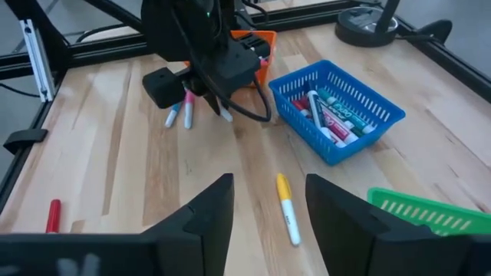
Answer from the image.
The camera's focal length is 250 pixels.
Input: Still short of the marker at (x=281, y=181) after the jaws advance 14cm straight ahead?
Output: Yes
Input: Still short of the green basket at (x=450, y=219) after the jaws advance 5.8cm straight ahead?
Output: Yes
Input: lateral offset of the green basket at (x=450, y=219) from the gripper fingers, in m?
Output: 0.184 right
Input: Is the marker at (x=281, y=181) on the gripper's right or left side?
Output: right
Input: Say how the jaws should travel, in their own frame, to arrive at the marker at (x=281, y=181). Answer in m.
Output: 0.033 right; 0.104 down; 0.180 forward
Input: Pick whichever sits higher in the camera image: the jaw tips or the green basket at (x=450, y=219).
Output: The jaw tips
